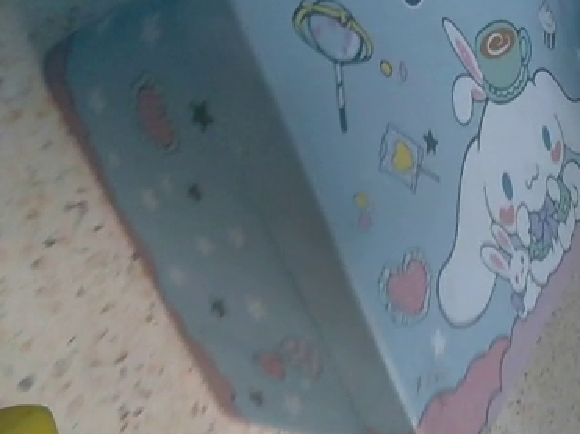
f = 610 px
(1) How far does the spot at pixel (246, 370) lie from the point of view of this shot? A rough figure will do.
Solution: Roughly 6 inches.
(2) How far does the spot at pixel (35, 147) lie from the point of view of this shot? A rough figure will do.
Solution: Roughly 6 inches.
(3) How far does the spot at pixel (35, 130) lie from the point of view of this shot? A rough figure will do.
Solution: Roughly 6 inches.
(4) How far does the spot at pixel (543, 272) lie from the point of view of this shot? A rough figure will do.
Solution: Roughly 7 inches.
